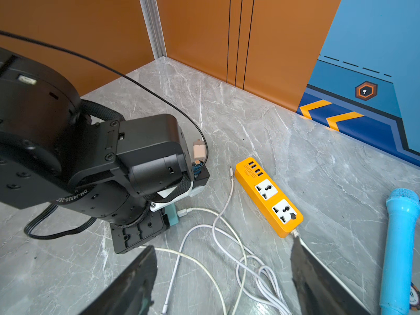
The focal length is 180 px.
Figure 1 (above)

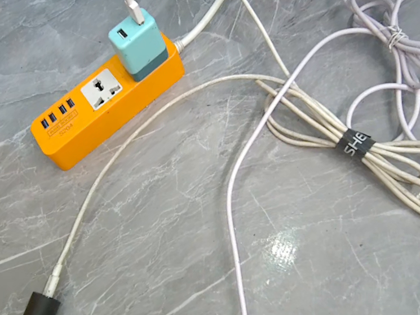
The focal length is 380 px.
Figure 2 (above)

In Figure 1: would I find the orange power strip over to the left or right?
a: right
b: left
a
